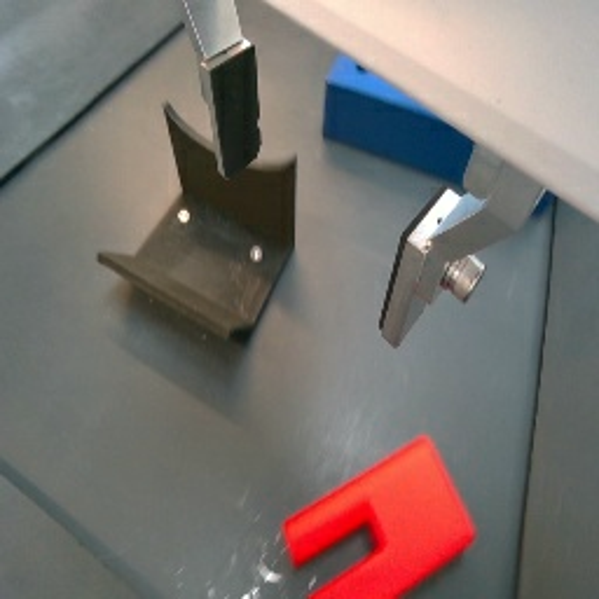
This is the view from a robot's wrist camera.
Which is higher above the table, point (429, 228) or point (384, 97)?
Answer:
It's point (429, 228).
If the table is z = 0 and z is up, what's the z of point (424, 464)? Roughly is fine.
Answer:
Its height is 2 cm.
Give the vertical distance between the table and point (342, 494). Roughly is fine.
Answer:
It's 2 cm up.
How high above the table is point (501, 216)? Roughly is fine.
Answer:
It's 18 cm up.
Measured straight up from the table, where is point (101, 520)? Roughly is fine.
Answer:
Its height is 0 cm.
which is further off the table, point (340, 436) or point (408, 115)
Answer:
Point (408, 115) is higher.
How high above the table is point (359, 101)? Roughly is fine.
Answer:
It's 4 cm up.
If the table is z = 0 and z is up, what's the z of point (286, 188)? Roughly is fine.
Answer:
Its height is 5 cm.
